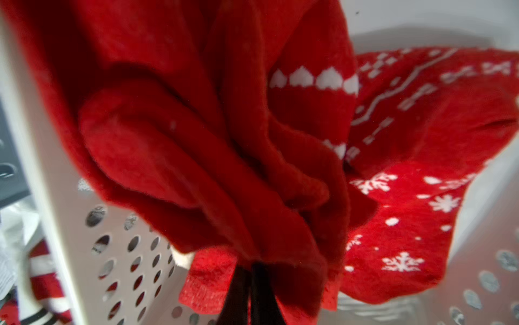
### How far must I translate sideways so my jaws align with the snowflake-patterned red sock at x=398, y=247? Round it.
right: 4 inches

